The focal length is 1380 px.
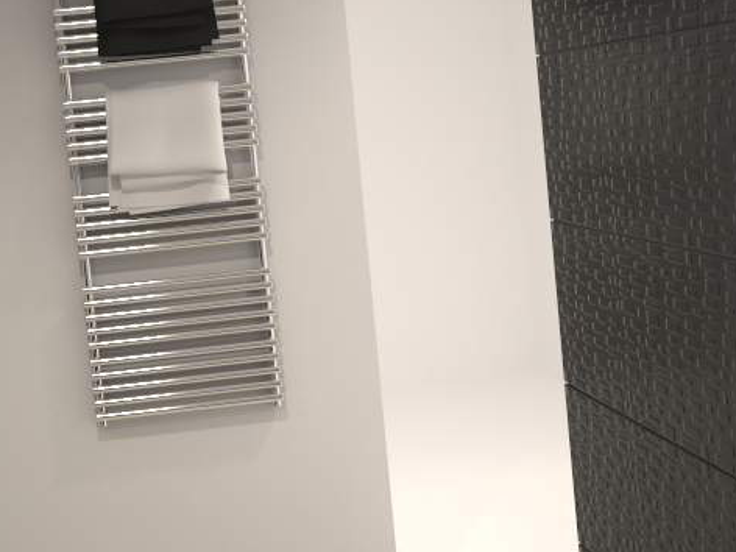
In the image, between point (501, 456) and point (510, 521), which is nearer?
point (510, 521)

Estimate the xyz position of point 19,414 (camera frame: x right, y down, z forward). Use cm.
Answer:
(-87, 35, 343)

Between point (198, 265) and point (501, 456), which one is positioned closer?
point (198, 265)

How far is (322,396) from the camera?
3.56 m

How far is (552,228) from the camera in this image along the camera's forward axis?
2395mm

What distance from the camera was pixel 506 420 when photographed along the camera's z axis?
584 centimetres

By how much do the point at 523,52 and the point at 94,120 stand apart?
3.40 m

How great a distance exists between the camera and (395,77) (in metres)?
6.54

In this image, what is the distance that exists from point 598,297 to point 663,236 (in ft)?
1.00

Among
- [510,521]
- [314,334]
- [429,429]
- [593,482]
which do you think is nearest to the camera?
[593,482]

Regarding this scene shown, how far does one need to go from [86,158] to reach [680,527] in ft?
6.10

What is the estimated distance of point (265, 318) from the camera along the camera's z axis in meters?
3.49

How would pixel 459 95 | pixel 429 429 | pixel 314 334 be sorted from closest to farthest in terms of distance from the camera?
pixel 314 334
pixel 429 429
pixel 459 95

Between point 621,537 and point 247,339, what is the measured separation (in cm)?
146

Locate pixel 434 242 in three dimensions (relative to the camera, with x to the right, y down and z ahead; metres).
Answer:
(0.31, -0.16, 6.66)

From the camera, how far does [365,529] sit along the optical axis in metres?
3.62

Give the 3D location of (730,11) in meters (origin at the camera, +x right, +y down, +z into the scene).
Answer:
(0.42, -0.31, 1.65)

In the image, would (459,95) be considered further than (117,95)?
Yes

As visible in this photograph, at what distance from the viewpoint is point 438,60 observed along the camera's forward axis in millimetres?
6577

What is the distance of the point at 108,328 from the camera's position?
3402mm

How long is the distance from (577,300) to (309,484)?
4.75 ft

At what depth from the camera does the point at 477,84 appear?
662 cm

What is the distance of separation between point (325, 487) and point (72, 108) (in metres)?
1.16
